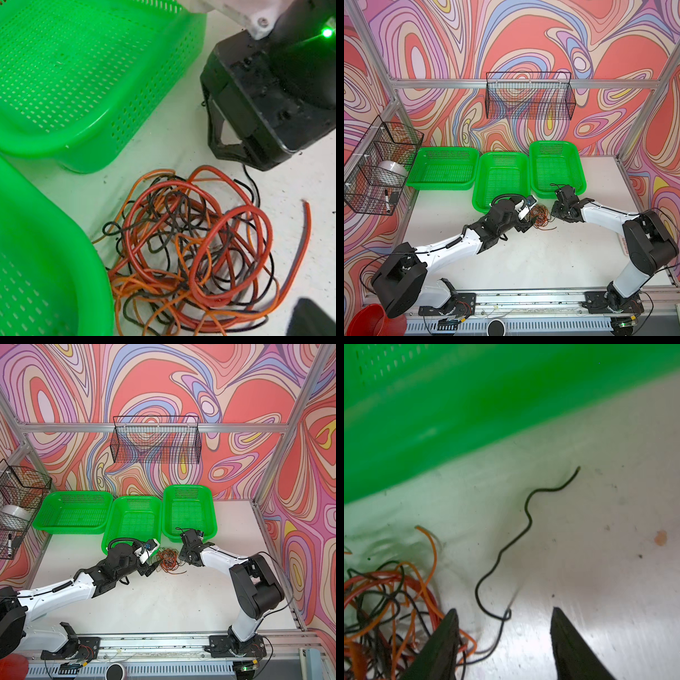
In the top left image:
(1) Estimate the distance that separates the spot at (58, 322) and the spot at (69, 81). In millimetres, please. Number only.
Solution: 234
(2) Compute the depth of the spot at (248, 272) in camera coordinates. In millimetres, please. Number only.
Solution: 262
(3) I'm trying to figure out if the spot at (248, 201) or the spot at (174, 100) is closer to the camera. Which?
Solution: spot at (248, 201)
